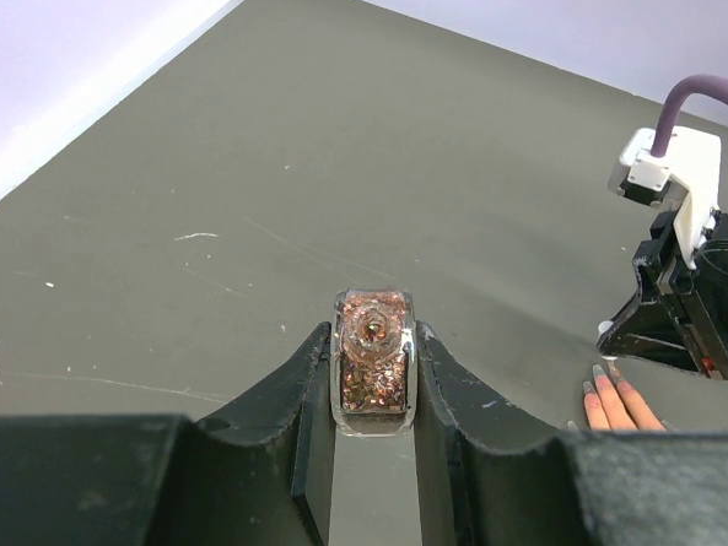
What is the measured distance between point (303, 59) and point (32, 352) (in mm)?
445

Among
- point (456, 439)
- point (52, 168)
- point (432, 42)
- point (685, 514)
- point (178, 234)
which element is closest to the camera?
point (685, 514)

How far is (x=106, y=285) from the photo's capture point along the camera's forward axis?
1.448 ft

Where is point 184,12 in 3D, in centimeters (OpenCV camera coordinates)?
(-23.5, -34.1, 62.6)

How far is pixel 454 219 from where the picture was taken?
48.4 centimetres

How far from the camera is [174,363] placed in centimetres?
40.4

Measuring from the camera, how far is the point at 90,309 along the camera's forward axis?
1.406ft

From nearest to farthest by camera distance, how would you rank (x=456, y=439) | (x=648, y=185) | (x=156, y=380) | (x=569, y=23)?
(x=456, y=439) < (x=648, y=185) < (x=156, y=380) < (x=569, y=23)

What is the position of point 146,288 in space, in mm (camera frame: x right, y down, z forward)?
(-199, 15, 440)

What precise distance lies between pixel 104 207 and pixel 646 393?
0.54 meters

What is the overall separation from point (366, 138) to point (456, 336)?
252 millimetres

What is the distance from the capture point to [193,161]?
52.0cm

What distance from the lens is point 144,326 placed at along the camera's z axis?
16.57 inches

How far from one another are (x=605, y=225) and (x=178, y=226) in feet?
1.41

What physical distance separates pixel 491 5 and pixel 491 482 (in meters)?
0.69

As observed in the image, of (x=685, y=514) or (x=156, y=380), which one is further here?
(x=156, y=380)

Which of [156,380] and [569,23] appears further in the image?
[569,23]

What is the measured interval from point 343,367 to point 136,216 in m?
0.43

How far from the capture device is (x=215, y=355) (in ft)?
1.34

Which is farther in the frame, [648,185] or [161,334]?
[161,334]

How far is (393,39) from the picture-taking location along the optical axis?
0.63 metres

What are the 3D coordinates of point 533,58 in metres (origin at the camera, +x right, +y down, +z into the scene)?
(0.225, -0.285, 0.627)

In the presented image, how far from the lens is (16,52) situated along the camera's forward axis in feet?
1.54
